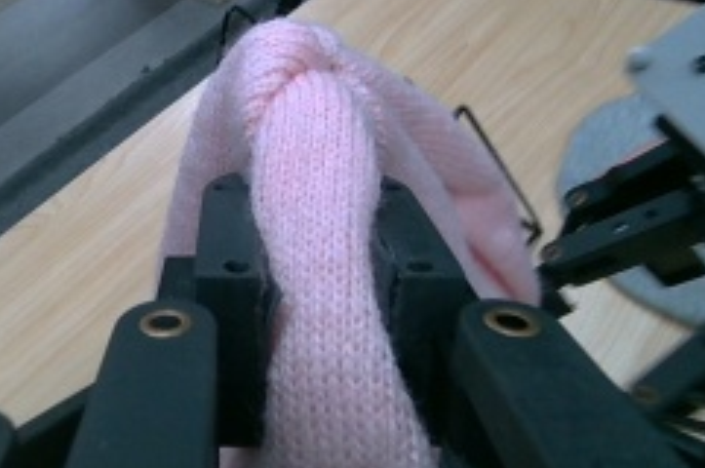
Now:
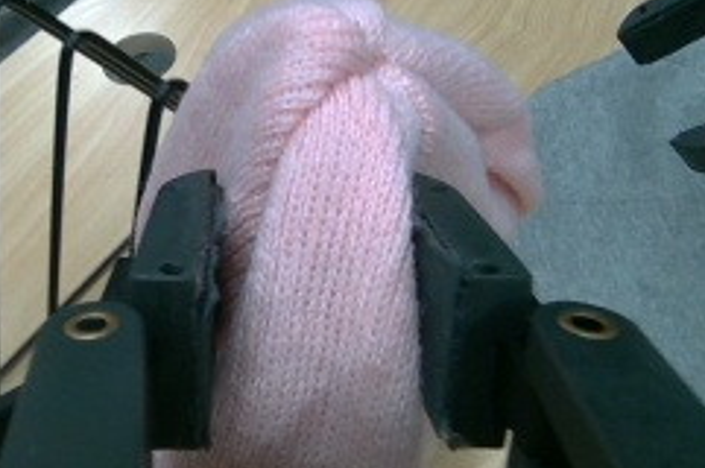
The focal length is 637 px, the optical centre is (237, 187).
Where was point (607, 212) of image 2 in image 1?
hidden
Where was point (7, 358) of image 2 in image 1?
hidden
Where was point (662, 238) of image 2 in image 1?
hidden
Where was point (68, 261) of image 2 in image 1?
hidden
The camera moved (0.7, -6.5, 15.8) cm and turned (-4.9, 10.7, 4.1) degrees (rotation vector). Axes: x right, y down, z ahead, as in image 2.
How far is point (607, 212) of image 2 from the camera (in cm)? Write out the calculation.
Match in image 1: hidden, so can't triangulate
Estimated depth ~ 30.5 cm
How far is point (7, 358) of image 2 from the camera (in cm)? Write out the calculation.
Match in image 1: hidden, so can't triangulate
Estimated depth ~ 30.2 cm
